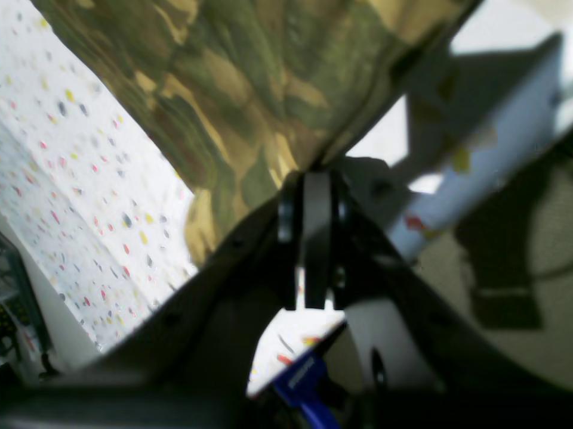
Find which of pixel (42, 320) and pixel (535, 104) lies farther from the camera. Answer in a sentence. Between pixel (535, 104) and pixel (42, 320), the one that lies farther from the camera is pixel (42, 320).
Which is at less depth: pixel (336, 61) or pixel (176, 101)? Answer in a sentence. Between pixel (336, 61) and pixel (176, 101), the one that comes first in depth is pixel (336, 61).
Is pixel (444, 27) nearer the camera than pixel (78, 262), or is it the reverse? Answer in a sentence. Looking at pixel (444, 27) and pixel (78, 262), the camera sits closer to pixel (444, 27).
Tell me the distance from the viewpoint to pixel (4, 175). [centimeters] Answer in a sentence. From the lens, pixel (4, 175) is about 46.2 cm away.
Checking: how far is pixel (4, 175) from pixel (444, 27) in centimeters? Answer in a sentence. In the real scene, pixel (4, 175) and pixel (444, 27) are separated by 56.3 cm, point to point.
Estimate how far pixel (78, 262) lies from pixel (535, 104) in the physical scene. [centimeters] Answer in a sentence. From pixel (535, 104) to pixel (78, 262) it is 43.6 cm.
